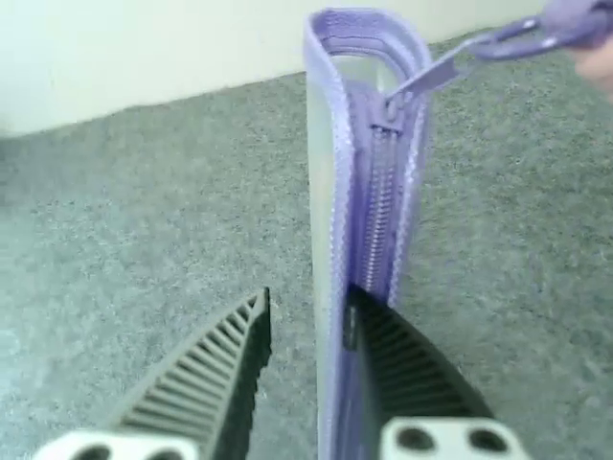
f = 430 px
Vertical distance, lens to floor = 12 inches.
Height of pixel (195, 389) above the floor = 8 inches.
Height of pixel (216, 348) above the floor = 8 inches.
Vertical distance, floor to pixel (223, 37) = 2 inches.
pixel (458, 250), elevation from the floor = 0 inches.
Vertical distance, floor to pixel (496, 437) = 8 inches.
